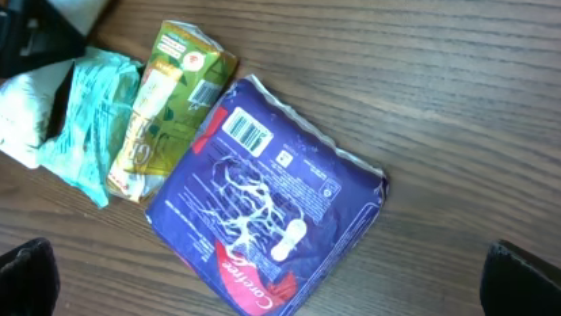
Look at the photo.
Q1. Is the width of the purple packet seen at 263,210 shorter than 0.08 meters? Write 1 for yes and 0 for no.
A1. 0

Q2. To reach the pale green packet seen at 76,153, which way would the purple packet seen at 263,210 need to slide across the image, right or left?
A2. Left.

Q3. Where the pale green packet seen at 76,153 is the reference, is the barcode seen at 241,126 right or left of it in the photo?
A3. Right.

Q4. Relative to the pale green packet seen at 76,153, is the purple packet seen at 263,210 up or down in the image?
A4. Down.

Q5. Take the barcode as the reference point: in the frame, is the purple packet seen at 263,210 up or down from it?
A5. Down.

